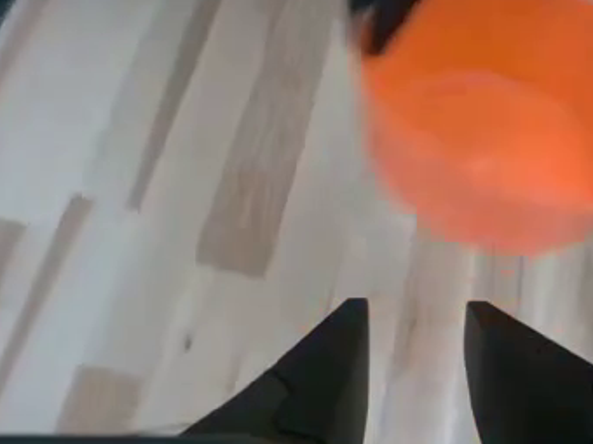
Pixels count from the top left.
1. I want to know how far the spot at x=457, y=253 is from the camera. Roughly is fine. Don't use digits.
thirty-six centimetres
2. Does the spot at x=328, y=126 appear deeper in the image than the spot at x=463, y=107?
yes
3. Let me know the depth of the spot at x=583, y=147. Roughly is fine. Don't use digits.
twenty centimetres
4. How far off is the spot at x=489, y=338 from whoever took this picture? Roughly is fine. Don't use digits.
nine centimetres
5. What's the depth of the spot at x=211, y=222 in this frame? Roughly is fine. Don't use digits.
thirty-seven centimetres
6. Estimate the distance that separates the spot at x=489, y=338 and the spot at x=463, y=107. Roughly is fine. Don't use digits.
fourteen centimetres
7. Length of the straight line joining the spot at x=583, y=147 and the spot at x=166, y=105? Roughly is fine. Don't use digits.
twenty-eight centimetres
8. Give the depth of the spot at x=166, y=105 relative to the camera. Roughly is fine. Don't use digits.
forty centimetres
